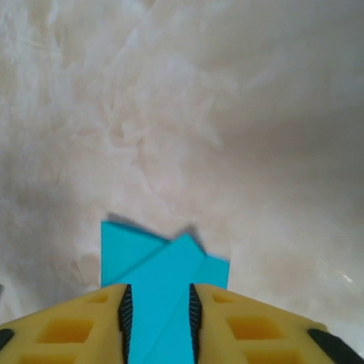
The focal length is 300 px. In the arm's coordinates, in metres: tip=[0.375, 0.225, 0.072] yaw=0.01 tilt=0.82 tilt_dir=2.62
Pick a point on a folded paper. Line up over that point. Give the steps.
Folded paper: pixel (159, 262)
Where the gripper would land: (250, 253)
Gap right in the image ≈ -0.053 m
Gap up in the image ≈ -0.014 m
Image right, in the arm's axes = (cos(yaw), sin(yaw)) = (cos(0.01), sin(0.01)) = (1.000, 0.010)
Image up, in the arm's axes = (-sin(yaw), cos(yaw)) = (-0.010, 1.000)
Move = gap right · image right + gap up · image up = -0.053 · (1.000, 0.010) + (-0.014) · (-0.010, 1.000) = (-0.053, -0.015) m
Goal = tip + move = (0.375, 0.225) + (-0.053, -0.015) = (0.322, 0.210) m
Distance to move = √((-0.053)² + (-0.015)²) = 0.055 m
Lined up already (within 0.02 m)? 0.055 ≥ 0.02, so no
